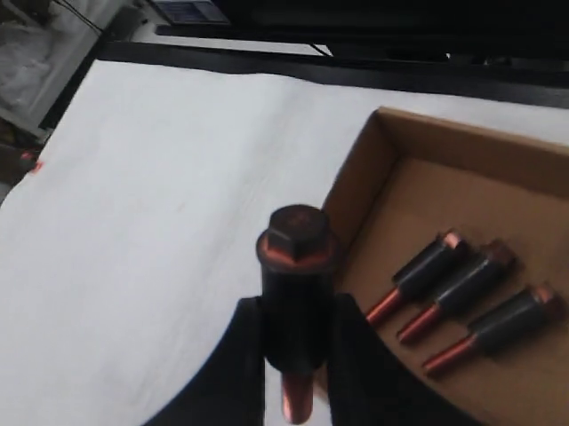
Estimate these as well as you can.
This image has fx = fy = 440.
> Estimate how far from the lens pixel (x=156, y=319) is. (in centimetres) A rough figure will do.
The camera is 36 centimetres from pixel (x=156, y=319).
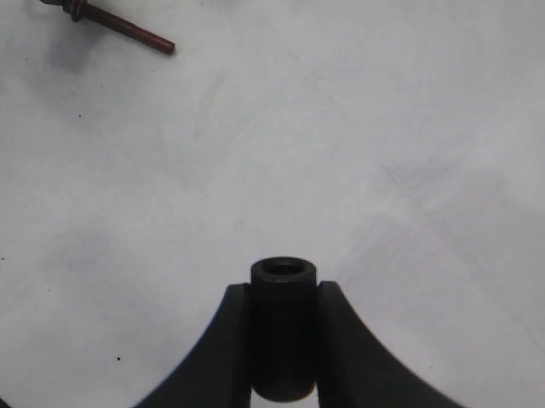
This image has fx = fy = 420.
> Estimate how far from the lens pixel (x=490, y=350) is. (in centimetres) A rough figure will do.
The camera is 33 centimetres from pixel (x=490, y=350).
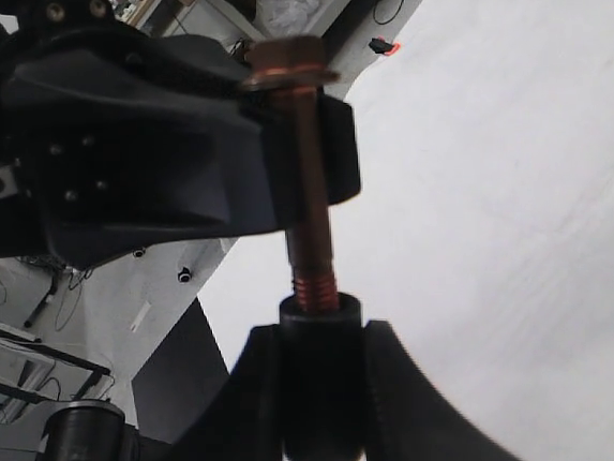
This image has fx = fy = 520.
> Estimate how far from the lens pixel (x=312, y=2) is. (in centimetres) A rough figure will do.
The camera is 243 centimetres from pixel (x=312, y=2).
